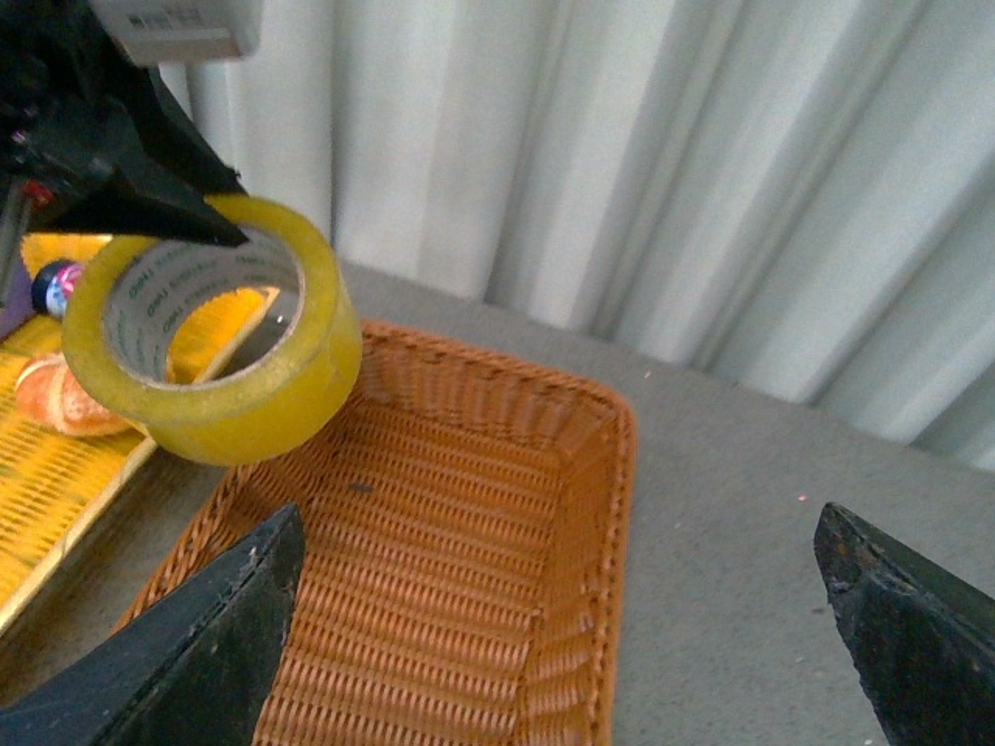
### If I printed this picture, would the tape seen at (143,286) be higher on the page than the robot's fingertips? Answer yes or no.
yes

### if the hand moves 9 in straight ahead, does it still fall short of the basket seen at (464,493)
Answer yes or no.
yes

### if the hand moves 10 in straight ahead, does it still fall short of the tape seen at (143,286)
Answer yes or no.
no

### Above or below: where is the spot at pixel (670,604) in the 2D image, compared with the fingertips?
below

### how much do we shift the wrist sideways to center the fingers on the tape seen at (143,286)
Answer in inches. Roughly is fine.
7 in left

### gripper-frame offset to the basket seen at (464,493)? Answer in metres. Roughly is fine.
0.03 m left / 0.23 m down / 0.28 m forward

